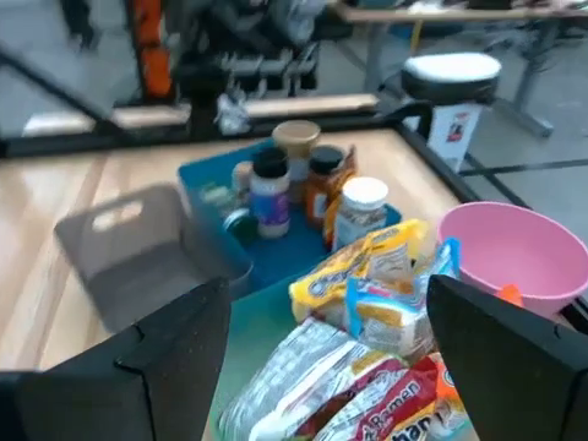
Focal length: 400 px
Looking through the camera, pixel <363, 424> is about 238 millimetres away.
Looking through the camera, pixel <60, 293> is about 437 millimetres away.
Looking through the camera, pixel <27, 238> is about 511 millimetres away.
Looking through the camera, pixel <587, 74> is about 3608 millimetres away.
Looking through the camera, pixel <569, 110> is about 2963 millimetres away.
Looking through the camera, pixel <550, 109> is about 2954 millimetres away.
